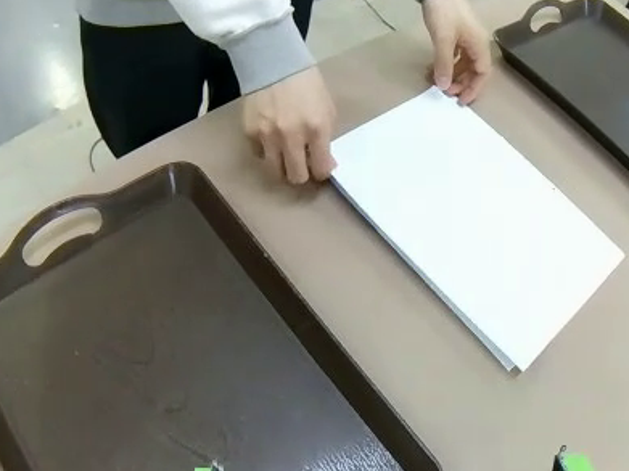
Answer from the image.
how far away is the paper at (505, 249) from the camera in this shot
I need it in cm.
It's roughly 57.9 cm from the lens.

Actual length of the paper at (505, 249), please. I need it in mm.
Somewhere around 300 mm.

